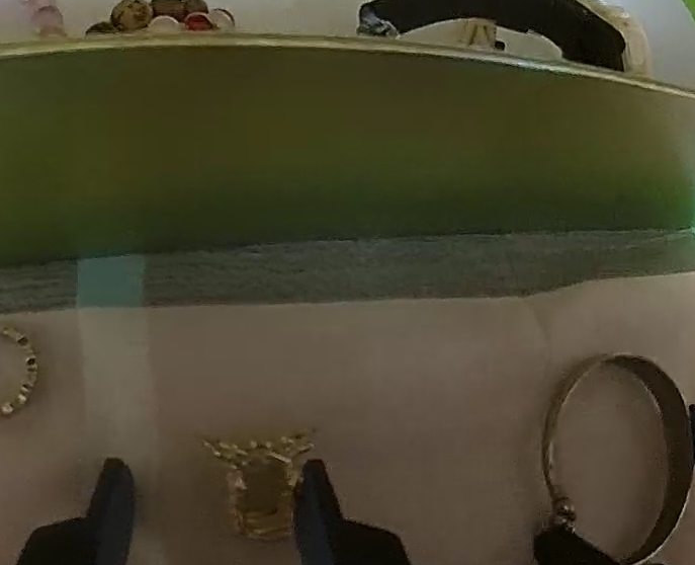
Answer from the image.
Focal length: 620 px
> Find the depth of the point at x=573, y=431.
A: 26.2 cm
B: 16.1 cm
B
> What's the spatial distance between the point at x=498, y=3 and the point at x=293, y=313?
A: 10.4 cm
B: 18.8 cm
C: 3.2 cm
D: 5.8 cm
A
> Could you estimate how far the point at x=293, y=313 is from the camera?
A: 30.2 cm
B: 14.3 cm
B
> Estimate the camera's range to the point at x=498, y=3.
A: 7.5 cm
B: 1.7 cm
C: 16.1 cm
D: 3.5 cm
C
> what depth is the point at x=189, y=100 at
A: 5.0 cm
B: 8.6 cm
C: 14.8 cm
B
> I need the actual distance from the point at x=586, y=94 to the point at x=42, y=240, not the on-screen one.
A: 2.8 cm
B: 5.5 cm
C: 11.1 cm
C
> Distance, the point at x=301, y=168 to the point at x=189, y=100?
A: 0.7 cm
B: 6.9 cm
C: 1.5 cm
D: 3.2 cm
D
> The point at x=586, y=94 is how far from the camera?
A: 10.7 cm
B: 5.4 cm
A
